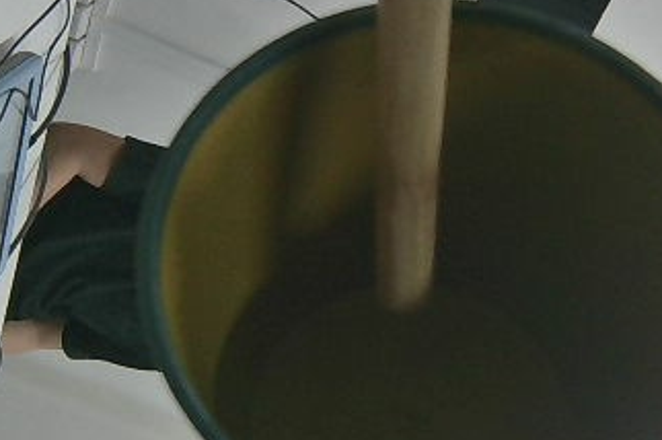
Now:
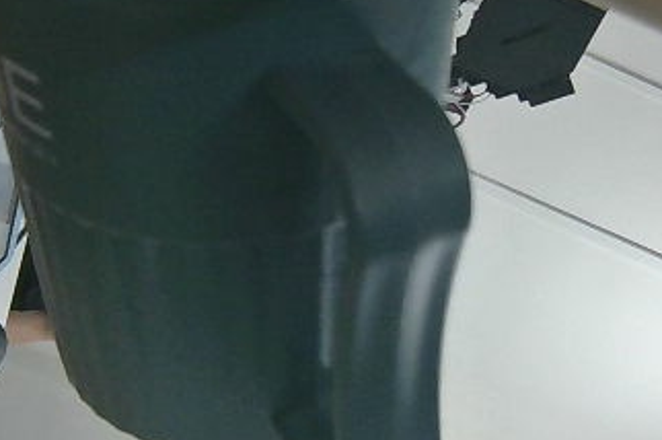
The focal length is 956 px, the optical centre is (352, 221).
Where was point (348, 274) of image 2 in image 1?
moved
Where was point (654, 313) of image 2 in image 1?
hidden
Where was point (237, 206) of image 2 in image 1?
moved
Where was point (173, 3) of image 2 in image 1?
moved
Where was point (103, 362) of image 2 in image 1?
moved
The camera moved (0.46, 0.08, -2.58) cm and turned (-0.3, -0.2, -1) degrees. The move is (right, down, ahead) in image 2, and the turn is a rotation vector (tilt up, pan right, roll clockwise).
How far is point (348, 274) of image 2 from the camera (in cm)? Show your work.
Match in image 1: it moved, so can't triangulate
Depth ≈ 11.9 cm
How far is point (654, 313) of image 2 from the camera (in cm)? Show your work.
Match in image 1: hidden, so can't triangulate
Depth ≈ 271.1 cm
